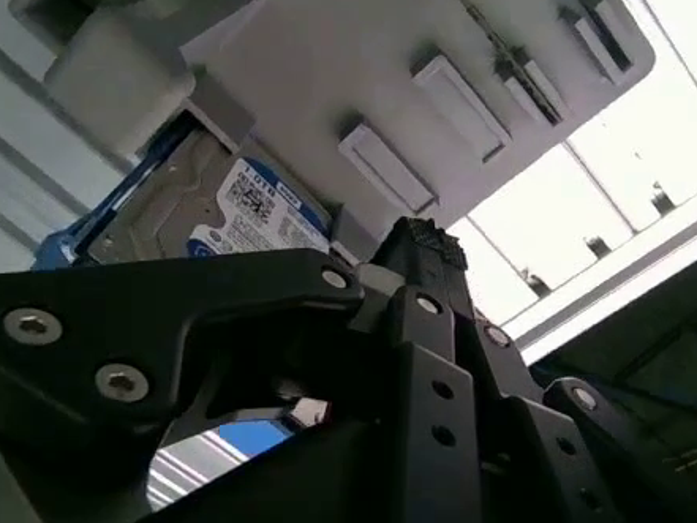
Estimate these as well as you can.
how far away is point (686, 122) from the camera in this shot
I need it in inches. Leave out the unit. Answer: 12.0
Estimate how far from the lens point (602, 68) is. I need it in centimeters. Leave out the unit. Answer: 27.2
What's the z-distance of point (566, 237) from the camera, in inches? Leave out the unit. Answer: 13.5
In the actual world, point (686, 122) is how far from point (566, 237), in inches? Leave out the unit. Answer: 3.2
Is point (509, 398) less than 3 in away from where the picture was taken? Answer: no
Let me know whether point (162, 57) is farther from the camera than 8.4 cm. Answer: yes
